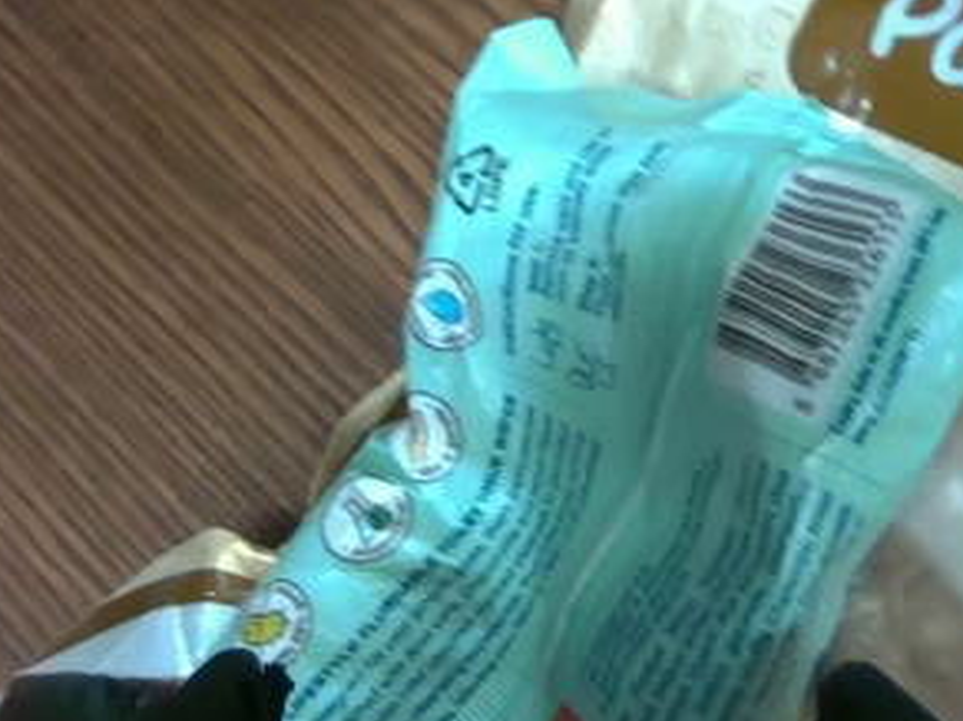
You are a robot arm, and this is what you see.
Question: Would you say the black-and-white barcode is narrower than 28 mm?
Answer: yes

Question: Please say which way the black-and-white barcode must be moved horizontally for it to be centred in this photo.
Answer: left

